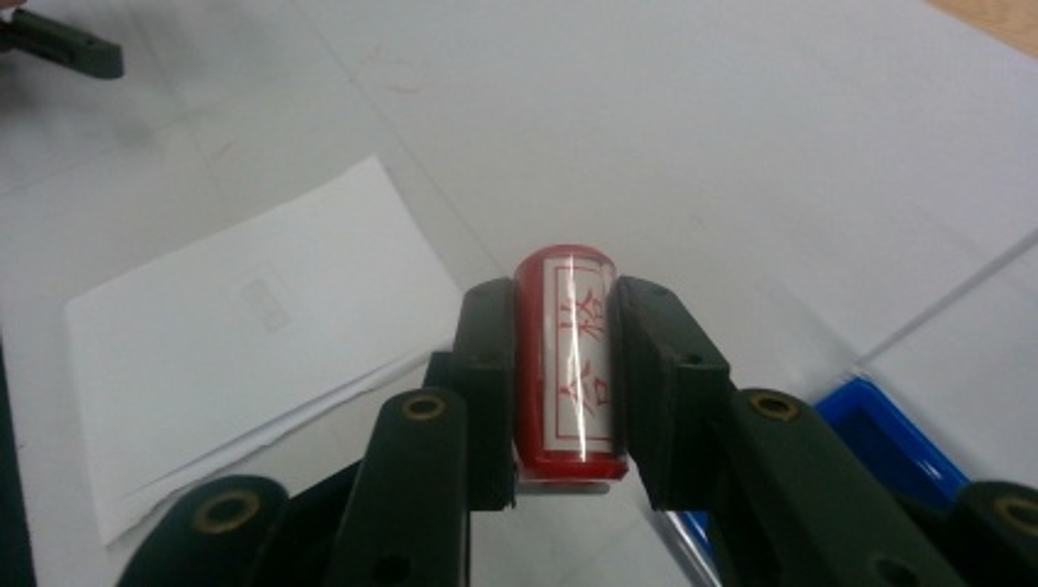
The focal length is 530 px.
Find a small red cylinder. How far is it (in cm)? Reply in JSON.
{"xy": [571, 453], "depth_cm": 8.9}
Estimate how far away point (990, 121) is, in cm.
25.6
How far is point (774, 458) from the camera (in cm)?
6.1
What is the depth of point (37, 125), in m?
0.299
